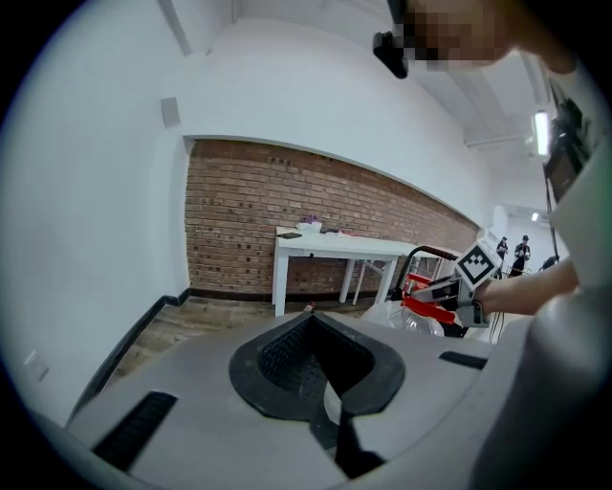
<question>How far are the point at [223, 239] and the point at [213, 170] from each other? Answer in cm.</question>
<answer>57.9 cm.</answer>
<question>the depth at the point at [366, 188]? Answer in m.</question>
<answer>1.328 m.</answer>
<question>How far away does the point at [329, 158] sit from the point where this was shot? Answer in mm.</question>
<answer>1176 mm.</answer>
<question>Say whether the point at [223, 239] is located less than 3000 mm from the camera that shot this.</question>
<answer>Yes.</answer>
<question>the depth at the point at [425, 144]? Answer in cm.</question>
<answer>124.3 cm.</answer>
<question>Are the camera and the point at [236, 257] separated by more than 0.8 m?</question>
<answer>Yes.</answer>
